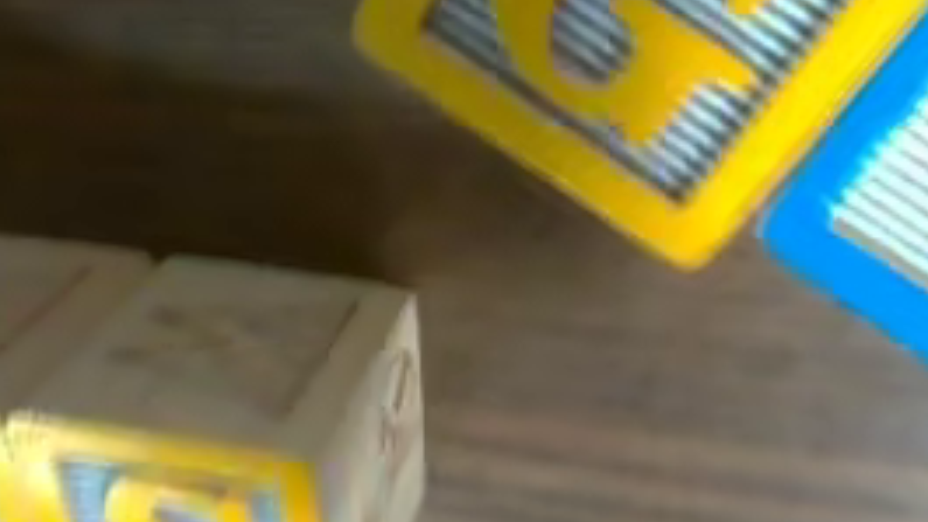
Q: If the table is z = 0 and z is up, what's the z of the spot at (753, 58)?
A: Its height is 3.0 cm.
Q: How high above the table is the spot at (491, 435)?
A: It's 0.0 cm up.
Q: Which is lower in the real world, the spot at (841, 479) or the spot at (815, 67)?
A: The spot at (841, 479) is lower.
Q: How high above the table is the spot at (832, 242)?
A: Its height is 3.1 cm.
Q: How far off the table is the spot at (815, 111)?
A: Its height is 3.0 cm.
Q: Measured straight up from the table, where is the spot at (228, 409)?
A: It's 2.5 cm up.
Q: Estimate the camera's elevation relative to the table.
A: It's 10.2 cm up.
